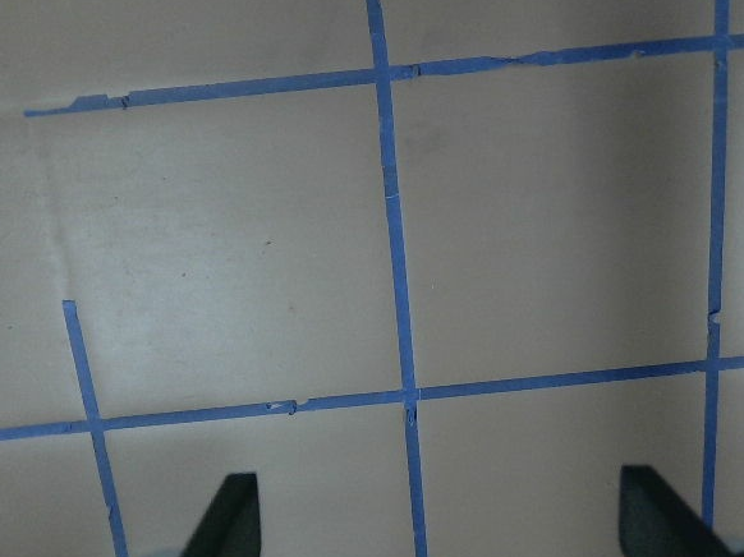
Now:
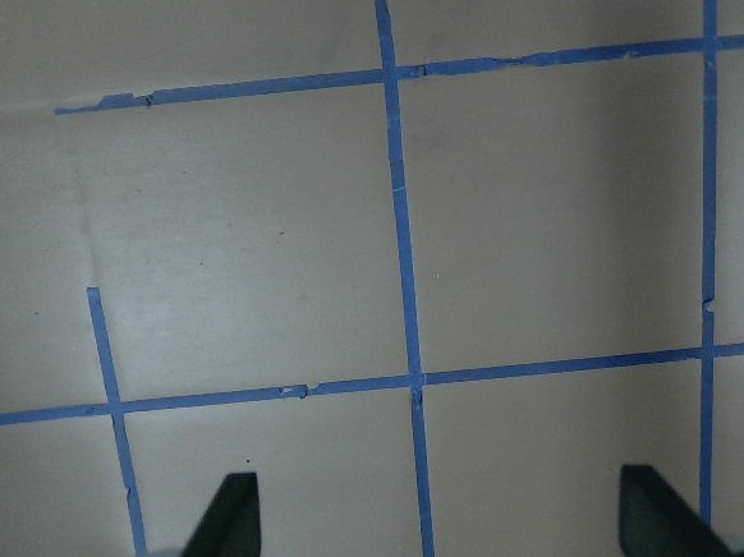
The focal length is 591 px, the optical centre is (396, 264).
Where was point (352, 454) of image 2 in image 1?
[343, 471]
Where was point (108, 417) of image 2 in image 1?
[87, 434]
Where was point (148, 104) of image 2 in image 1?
[124, 105]
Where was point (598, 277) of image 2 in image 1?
[601, 288]
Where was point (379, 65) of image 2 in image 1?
[370, 65]
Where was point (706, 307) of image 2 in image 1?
[712, 318]
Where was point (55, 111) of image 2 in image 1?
[25, 114]
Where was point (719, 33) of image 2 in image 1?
[730, 32]
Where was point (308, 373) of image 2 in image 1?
[297, 388]
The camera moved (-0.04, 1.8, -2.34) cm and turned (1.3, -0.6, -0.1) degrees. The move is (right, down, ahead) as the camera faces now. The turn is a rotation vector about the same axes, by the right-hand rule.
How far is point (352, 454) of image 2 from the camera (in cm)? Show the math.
In image 1: (343, 471)
Lens distortion: small
With the camera's turn undone = (343, 471) rotated by (-1.3, 0.6, 0.1) degrees = (348, 486)
Disparity in y = 486 - 454 = 32 px
Pixels from centre = 486 - 264 = 222 px
Depth = (focal length · move down - pixels from centre · move ahead) / disparity = (591 · 1.8 - 222 · (-2.34)) / 32 = (1063.8 - (-519.48)) / 32 = 1583.28 / 32 = 49.5 cm
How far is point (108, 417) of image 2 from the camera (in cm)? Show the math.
In image 1: (87, 434)
Lens distortion: small
With the camera's turn undone = (87, 434) rotated by (-1.3, 0.6, 0.1) degrees = (92, 447)
Disparity in y = 447 - 417 = 30 px
Pixels from centre = 447 - 264 = 183 px
Depth = (focal length · move down - pixels from centre · move ahead) / disparity = (591 · 1.8 - 183 · (-2.34)) / 30 = (1063.8 - (-428.22)) / 30 = 1492.02 / 30 = 49.7 cm
